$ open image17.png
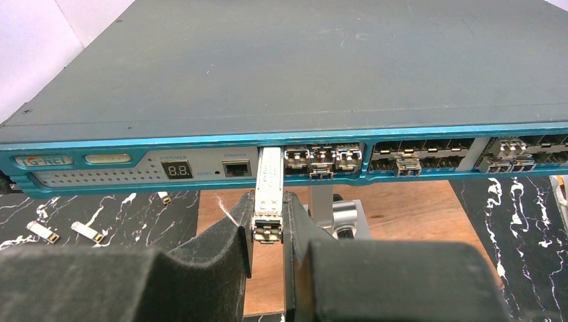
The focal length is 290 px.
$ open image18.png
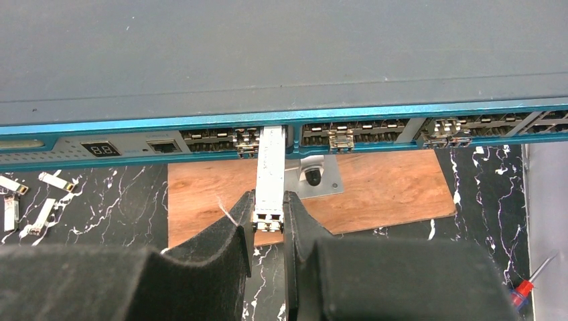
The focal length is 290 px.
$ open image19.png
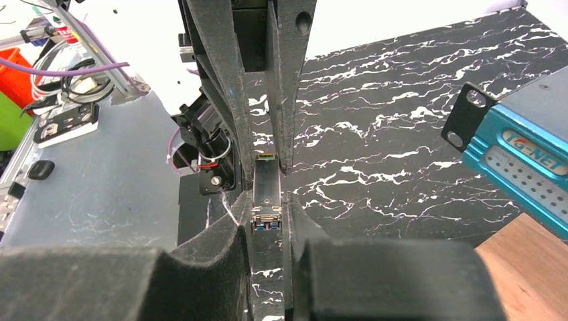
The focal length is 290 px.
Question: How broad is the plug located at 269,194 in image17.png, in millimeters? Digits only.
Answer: 13

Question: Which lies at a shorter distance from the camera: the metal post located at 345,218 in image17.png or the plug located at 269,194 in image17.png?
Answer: plug

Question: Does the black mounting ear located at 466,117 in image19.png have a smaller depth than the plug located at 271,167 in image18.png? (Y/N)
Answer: N

